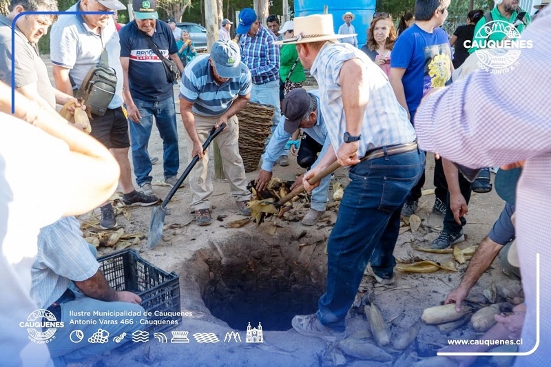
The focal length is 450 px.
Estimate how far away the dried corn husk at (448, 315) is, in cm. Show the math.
Opposite edges: (420, 317), (469, 309)
Actual size ~ 31.6 cm
Apparent size = sqrt((469 - 420)**2 + (317 - 309)**2) = 50 px
Depth = focal length * actual size / apparent size = 450 * 31.6 / 50 = 284.4 cm
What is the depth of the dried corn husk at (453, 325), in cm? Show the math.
Opposite edges: (436, 327), (471, 315)
Actual size ~ 22.7 cm
Apparent size = sqrt((471 - 436)**2 + (327 - 315)**2) = 37 px
Depth = focal length * actual size / apparent size = 450 * 22.7 / 37 = 276.1 cm
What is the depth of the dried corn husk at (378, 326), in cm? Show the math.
Opposite edges: (370, 303), (385, 345)
Actual size ~ 29.4 cm
Apparent size = sqrt((385 - 370)**2 + (345 - 303)**2) = 45 px
Depth = focal length * actual size / apparent size = 450 * 29.4 / 45 = 294.0 cm
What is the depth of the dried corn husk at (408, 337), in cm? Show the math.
Opposite edges: (393, 347), (420, 325)
Actual size ~ 21.7 cm
Apparent size = sqrt((420 - 393)**2 + (347 - 325)**2) = 35 px
Depth = focal length * actual size / apparent size = 450 * 21.7 / 35 = 279.0 cm
